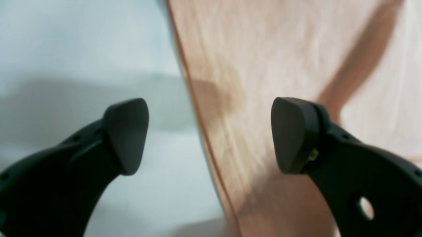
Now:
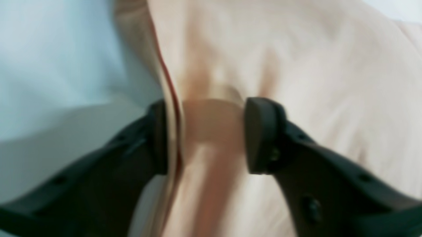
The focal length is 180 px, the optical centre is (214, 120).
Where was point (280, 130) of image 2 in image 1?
on the gripper
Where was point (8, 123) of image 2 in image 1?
out of view
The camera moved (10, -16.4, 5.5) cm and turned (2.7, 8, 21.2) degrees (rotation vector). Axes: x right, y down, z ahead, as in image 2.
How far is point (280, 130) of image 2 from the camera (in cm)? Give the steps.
Same point in image 1: it moves with the camera, so can't triangulate
Estimated depth ≈ 8.4 cm
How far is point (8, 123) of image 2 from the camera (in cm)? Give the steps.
Same point in image 1: out of view, so can't triangulate
Estimated depth ≈ 9.5 cm
